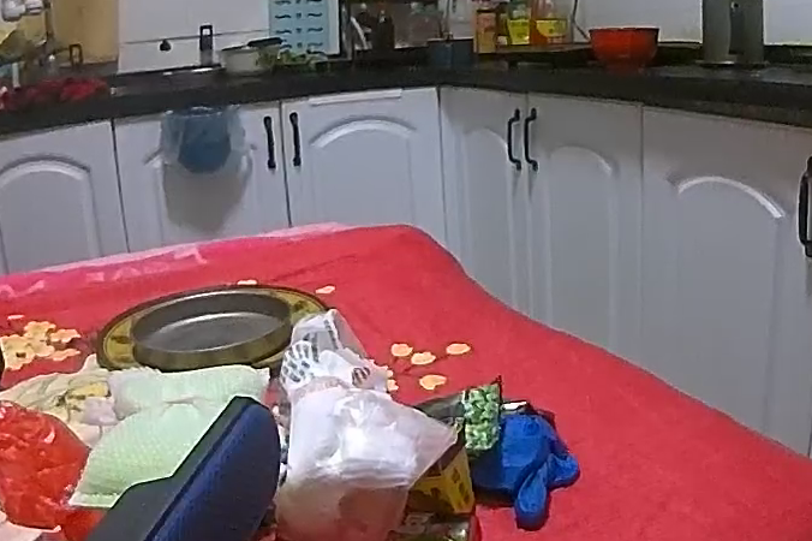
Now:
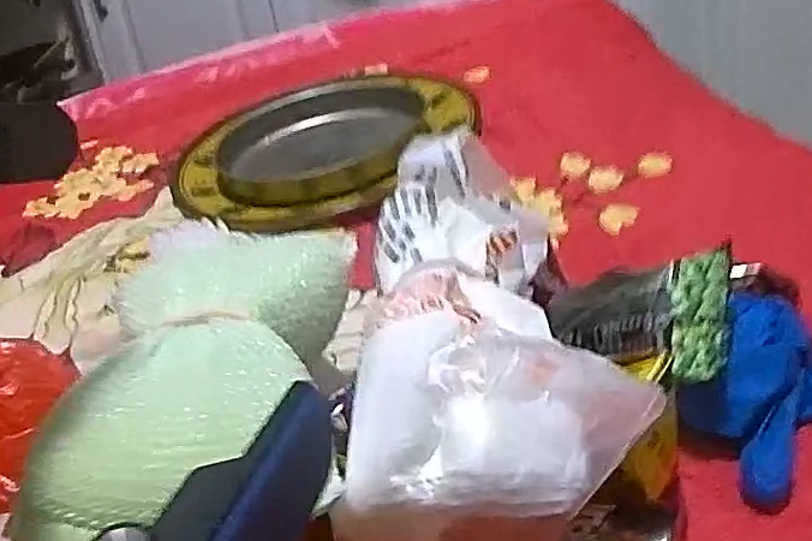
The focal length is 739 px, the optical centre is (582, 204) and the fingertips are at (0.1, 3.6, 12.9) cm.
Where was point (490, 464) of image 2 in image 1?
[366, 455]
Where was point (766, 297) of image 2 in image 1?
[528, 415]
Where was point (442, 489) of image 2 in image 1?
[342, 469]
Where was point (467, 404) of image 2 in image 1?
[353, 428]
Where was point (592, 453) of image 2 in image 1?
[419, 456]
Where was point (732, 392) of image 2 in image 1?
[504, 463]
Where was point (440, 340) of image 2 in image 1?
[338, 397]
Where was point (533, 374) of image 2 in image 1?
[387, 415]
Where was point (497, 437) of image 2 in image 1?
[369, 443]
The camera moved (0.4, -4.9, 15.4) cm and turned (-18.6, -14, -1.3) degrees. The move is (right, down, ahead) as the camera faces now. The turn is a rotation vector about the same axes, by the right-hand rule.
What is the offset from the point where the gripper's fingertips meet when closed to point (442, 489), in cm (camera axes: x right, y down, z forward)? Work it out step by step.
Same point in image 1: (342, 469)
Lens distortion: noticeable, but triangulation still works here
Corrected for the turn = (342, 469) rotated by (18.6, 14, 1.3) degrees = (537, 209)
Disparity in y = 209 - 489 = -280 px
Pixels from centre = 209 - 204 = 5 px
Depth = (focal length × move down - pixels from centre × move ahead) / disparity = (739 × (-4.9) - 5 × 15.4) / (-280) = (-3621.1 - 77) / (-280) = -3698.1 / (-280) = 13.2 cm
Right of the camera ≈ -2.7 cm
Down from the camera ≈ 5.5 cm
Offset = (right, down, depth) - fingertips = (-2.7, 5.5, 13.2) - (0.1, 3.6, 12.9) = (-2.8, 1.9, 0.3) cm
If I closed now, would that point be between the fingertips? no
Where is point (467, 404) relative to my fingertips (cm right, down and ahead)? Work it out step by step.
Same point in image 1: (353, 428)
Lens distortion: too large to triangulate
Depth ≈ 14.8 cm
Right of the camera ≈ -2.4 cm
Down from the camera ≈ 4.2 cm
Offset = (right, down, depth) - fingertips = (-2.4, 4.2, 14.8) - (0.1, 3.6, 12.9) = (-2.5, 0.6, 1.9) cm
If I closed now, would that point be between the fingertips? no
